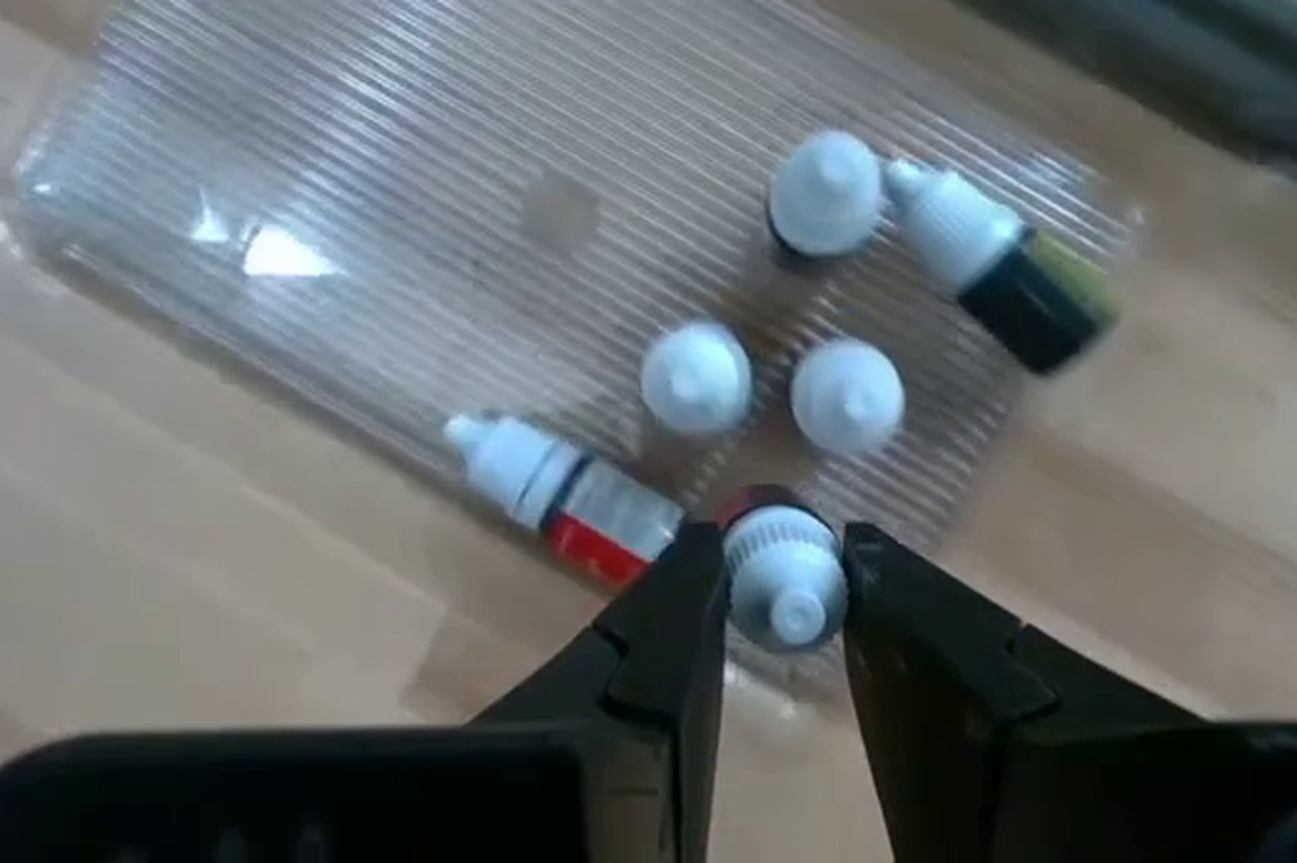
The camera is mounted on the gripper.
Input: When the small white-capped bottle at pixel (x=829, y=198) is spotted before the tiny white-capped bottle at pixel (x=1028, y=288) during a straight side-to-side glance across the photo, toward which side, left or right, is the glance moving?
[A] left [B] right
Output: B
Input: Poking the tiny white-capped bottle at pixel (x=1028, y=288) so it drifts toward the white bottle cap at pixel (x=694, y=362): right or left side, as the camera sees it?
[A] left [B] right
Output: B
